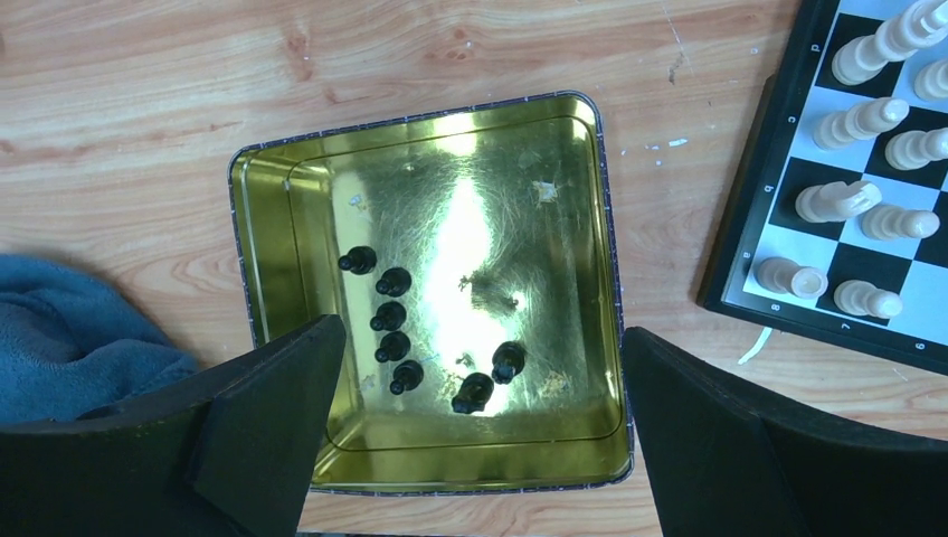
| closest to fingertips between the board @ (785, 165) and the blue cloth @ (96, 336) | the board |
| claw tip to the gold tray @ (465, 189) distance | 12.4 cm |
